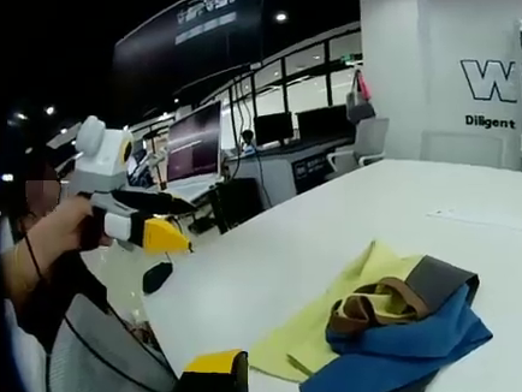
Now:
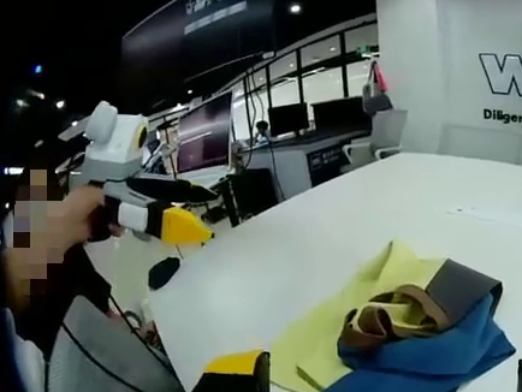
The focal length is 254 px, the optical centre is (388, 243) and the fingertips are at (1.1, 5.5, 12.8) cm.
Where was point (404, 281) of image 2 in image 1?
[385, 274]
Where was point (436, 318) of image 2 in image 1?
[415, 306]
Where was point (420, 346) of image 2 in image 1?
[402, 333]
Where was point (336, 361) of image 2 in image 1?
[324, 347]
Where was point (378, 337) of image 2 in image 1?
[362, 321]
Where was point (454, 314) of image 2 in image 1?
[432, 303]
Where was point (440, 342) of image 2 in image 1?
[420, 328]
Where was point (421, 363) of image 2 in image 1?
[403, 348]
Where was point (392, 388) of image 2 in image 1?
[377, 371]
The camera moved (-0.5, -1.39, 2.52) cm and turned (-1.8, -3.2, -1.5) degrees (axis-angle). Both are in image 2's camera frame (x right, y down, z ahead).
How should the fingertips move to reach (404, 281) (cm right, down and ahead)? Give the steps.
Same point in image 1: (385, 274)
Lens distortion: small
With the camera's turn undone = (385, 274) rotated by (1.8, 3.2, 1.5) degrees = (398, 266)
Disparity in y = 266 - 281 = -15 px
Pixels from centre = 266 - 243 = 23 px
Depth = (focal length * move down - pixels from centre * move ahead) / disparity = (254 * (-1.39) - 23 * 2.52) / (-15) = (-353.06 - 57.96) / (-15) = -411.02 / (-15) = 27.4 cm
Right of the camera = (x - centre x) * depth / focal length = (404 - 388) * 27.4 / 254 = 1.7 cm
Down from the camera = (y - centre y) * depth / focal length = (281 - 243) * 27.4 / 254 = 4.1 cm
Offset = (right, down, depth) - fingertips = (1.7, 4.1, 27.4) - (1.1, 5.5, 12.8) = (0.6, -1.4, 14.6) cm
Between the fingers? no
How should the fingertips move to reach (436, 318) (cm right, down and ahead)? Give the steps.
Same point in image 1: (415, 306)
Lens distortion: small
With the camera's turn undone = (415, 306) rotated by (1.8, 3.2, 1.5) degrees = (428, 299)
Disparity in y = 299 - 318 = -19 px
Pixels from centre = 299 - 243 = 56 px
Depth = (focal length * move down - pixels from centre * move ahead) / disparity = (254 * (-1.39) - 56 * 2.52) / (-19) = (-353.06 - 141.12) / (-19) = -494.18 / (-19) = 26.0 cm
Right of the camera: about 5.1 cm
Down from the camera: about 8.0 cm
Offset = (right, down, depth) - fingertips = (5.1, 8.0, 26.0) - (1.1, 5.5, 12.8) = (4.0, 2.5, 13.2) cm
Between the fingers? no
